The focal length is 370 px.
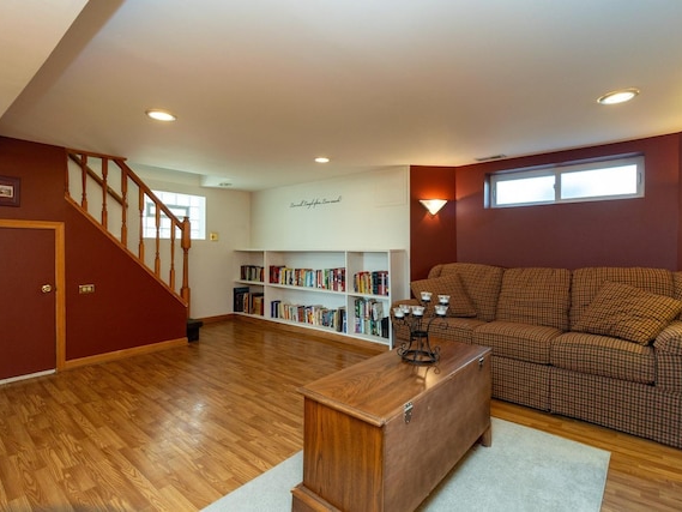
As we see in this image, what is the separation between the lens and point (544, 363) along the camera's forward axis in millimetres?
2722

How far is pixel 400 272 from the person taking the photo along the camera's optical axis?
14.2ft

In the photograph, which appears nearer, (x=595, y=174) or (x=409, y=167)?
(x=595, y=174)

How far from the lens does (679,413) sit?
2212mm

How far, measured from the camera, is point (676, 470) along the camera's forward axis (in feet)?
6.60

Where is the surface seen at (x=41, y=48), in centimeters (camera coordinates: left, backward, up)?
(121, -148, 83)

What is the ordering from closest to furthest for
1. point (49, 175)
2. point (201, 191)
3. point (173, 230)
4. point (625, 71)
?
point (625, 71) → point (49, 175) → point (173, 230) → point (201, 191)

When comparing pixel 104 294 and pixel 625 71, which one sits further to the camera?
pixel 104 294

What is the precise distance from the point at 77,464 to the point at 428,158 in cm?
380

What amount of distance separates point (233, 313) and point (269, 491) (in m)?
4.49

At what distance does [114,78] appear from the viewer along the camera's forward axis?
2.08 m

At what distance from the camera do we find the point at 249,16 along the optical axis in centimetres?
150

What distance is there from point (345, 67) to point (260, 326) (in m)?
4.39

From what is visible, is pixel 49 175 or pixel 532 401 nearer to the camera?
pixel 532 401

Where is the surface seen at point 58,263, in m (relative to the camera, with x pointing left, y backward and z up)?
(2.77, -3.59, -0.07)

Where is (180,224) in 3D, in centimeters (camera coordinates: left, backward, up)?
(209, -476, 40)

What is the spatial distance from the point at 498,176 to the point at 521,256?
956mm

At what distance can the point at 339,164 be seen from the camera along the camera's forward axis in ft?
14.0

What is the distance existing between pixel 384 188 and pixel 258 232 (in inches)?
103

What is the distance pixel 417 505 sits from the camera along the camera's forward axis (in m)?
1.59

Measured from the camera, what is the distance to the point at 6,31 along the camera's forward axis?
4.43 ft

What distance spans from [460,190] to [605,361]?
246 centimetres

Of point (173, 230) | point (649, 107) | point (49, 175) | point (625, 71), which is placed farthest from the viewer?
point (173, 230)
